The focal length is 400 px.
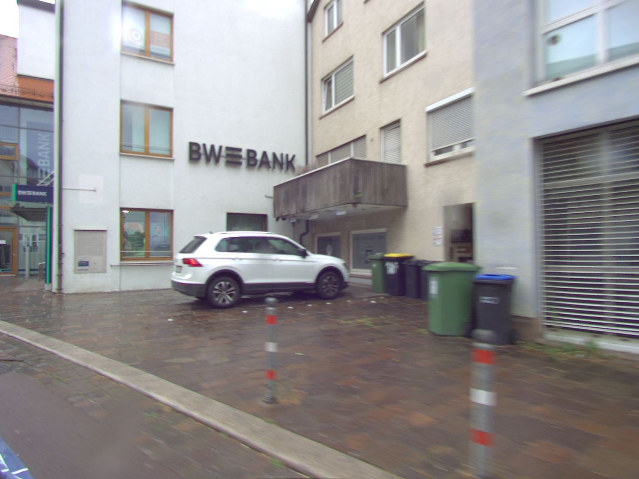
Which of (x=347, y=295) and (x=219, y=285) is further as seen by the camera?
(x=347, y=295)

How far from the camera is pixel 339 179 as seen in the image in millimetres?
10302

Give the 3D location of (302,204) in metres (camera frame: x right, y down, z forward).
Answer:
(-0.52, -1.03, 12.06)

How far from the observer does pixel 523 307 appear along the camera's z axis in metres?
5.71

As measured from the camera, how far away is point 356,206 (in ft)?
35.5

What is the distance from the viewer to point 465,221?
33.2ft

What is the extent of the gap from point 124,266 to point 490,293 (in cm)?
1056

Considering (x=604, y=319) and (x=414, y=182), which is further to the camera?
(x=414, y=182)

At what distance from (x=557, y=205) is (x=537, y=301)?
4.29ft

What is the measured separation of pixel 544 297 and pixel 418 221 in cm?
487

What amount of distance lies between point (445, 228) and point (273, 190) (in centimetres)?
647

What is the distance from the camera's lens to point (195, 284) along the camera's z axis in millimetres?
8145

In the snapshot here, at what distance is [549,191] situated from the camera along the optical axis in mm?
5643

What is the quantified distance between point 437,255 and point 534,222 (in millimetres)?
4312

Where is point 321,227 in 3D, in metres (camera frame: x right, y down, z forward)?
(0.07, -0.43, 14.75)

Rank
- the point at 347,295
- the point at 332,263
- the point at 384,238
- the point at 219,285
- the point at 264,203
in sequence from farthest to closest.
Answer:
1. the point at 264,203
2. the point at 384,238
3. the point at 347,295
4. the point at 332,263
5. the point at 219,285

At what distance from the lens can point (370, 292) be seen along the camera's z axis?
36.2 feet

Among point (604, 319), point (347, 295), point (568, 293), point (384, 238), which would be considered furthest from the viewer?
point (384, 238)

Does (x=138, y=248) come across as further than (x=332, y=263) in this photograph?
Yes

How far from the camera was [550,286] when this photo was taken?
18.6 ft

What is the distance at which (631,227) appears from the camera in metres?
5.07

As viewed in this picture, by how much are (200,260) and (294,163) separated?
7.78 meters

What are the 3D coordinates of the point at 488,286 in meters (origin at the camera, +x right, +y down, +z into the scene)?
(2.38, 0.65, 5.73)
